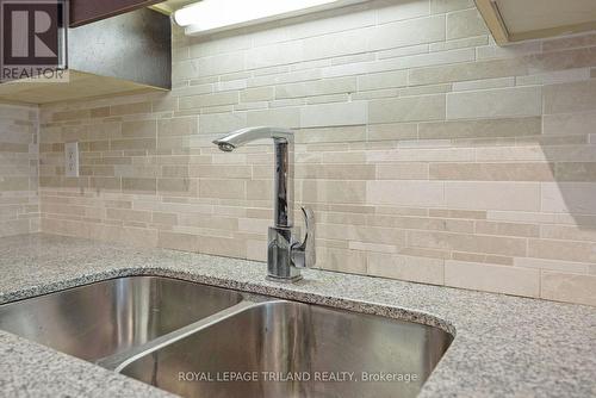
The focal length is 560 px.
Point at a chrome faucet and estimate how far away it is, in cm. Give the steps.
Pixel: (283, 206)
Opposite edges: (261, 128), (298, 279)
Apparent size = √((298 - 261)² + (279 - 128)²) = 155 px
Real size ≈ 24.6 cm
Depth = focal length × real size / apparent size = 560 × 24.6 / 155 = 88.9 cm
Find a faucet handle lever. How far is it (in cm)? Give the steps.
Pixel: (306, 244)
Opposite edges: (303, 267), (310, 209)
Apparent size = √((310 - 303)² + (267 - 209)²) = 58 px
Real size ≈ 9.2 cm
Depth = focal length × real size / apparent size = 560 × 9.2 / 58 = 88.8 cm
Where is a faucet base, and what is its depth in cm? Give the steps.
Pixel: (284, 279)
Opposite edges: (265, 278), (302, 279)
Apparent size = √((302 - 265)² + (279 - 278)²) = 37 px
Real size ≈ 5.8 cm
Depth = focal length × real size / apparent size = 560 × 5.8 / 37 = 87.8 cm
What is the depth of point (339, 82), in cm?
94.3
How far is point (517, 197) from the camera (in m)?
0.81
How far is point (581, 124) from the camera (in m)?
0.78
